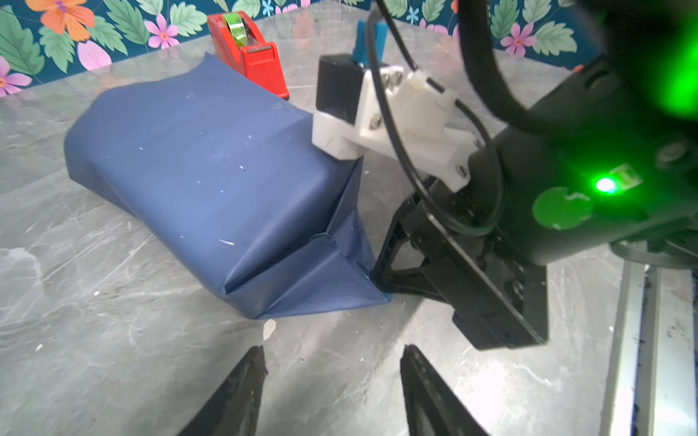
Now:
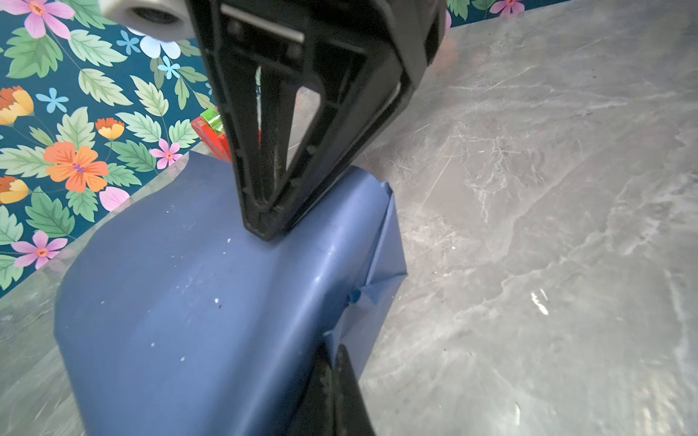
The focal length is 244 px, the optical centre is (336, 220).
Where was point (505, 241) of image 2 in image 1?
hidden
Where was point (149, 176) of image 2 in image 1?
[138, 50]
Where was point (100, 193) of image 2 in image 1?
[80, 44]
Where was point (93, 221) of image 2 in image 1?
[65, 72]
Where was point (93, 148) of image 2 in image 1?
out of view
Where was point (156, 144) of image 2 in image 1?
[153, 17]
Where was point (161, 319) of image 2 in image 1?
[209, 176]
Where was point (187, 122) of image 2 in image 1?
[193, 9]
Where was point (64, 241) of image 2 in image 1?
[28, 80]
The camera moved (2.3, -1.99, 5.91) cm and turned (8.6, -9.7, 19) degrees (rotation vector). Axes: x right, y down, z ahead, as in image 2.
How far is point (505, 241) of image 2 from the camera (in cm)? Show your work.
Match in image 1: hidden, so can't triangulate
Depth by eye ≈ 16.1 cm
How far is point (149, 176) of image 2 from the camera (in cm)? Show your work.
Match in image 1: (138, 50)
Lens distortion: small, but non-square pixels can throw off triangulation
Depth by eye ≈ 49.3 cm
